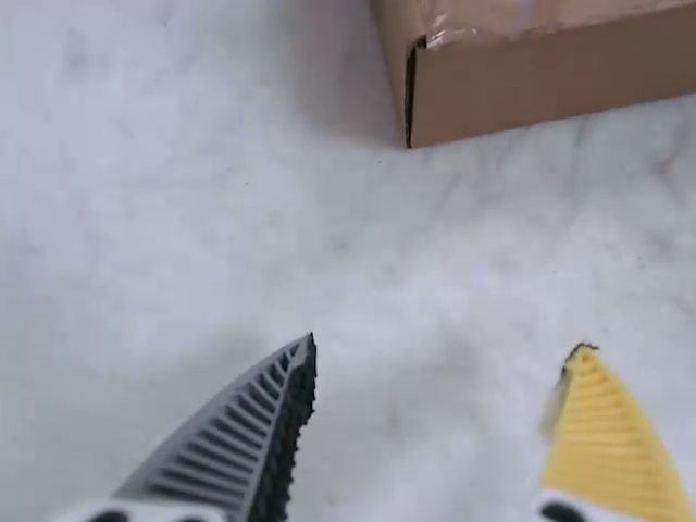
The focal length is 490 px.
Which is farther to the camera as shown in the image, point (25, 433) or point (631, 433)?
point (25, 433)

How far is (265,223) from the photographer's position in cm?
16.3

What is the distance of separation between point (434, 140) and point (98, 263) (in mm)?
119

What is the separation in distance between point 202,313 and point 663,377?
0.138 metres

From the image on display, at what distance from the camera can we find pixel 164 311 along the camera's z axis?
15.8 cm

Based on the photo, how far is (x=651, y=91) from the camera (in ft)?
0.523

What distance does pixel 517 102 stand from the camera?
5.89 inches

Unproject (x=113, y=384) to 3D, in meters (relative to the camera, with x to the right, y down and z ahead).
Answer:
(-0.074, 0.038, 0.153)

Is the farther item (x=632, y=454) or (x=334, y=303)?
(x=334, y=303)

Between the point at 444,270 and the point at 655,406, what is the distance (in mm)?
70

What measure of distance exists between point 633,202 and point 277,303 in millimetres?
116

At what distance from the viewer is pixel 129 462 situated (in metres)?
0.147

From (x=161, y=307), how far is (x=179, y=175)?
0.046 metres

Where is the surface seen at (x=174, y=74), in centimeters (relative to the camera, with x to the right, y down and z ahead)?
(-6.5, -6.9, 18.2)

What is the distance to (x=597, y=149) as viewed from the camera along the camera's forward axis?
0.161 metres

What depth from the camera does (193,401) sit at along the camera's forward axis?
5.89 inches

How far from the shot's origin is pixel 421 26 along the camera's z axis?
120 millimetres

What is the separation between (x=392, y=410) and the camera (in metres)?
0.144

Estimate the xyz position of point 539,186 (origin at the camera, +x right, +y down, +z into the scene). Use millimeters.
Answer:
(61, -25, 158)

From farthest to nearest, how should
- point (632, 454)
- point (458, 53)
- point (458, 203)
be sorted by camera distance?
point (458, 203) → point (458, 53) → point (632, 454)

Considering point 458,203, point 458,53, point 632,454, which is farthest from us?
point 458,203

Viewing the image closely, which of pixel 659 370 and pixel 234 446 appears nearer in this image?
pixel 234 446

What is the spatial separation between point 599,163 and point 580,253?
0.032 meters
